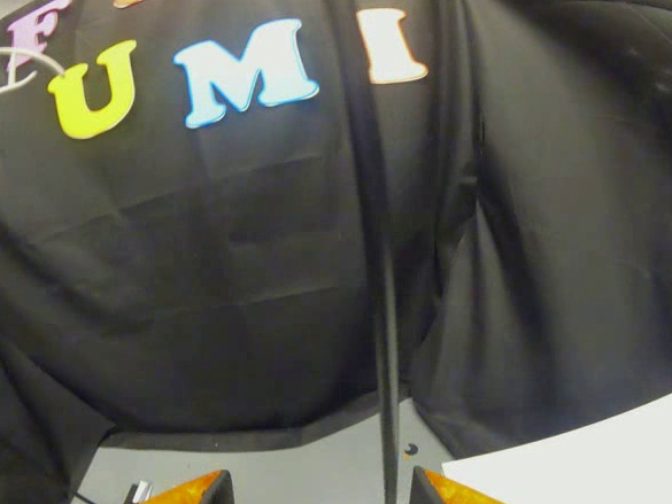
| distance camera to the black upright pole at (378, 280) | 241 mm. |
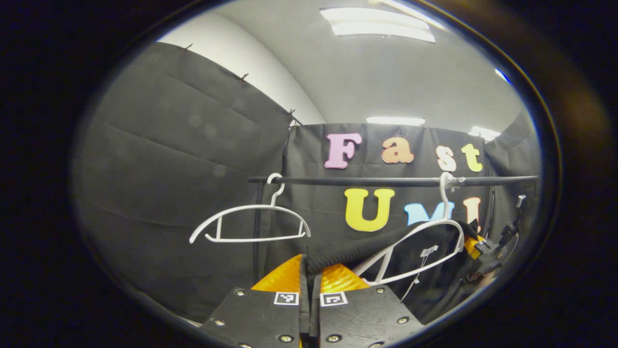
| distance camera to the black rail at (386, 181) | 273 mm. |
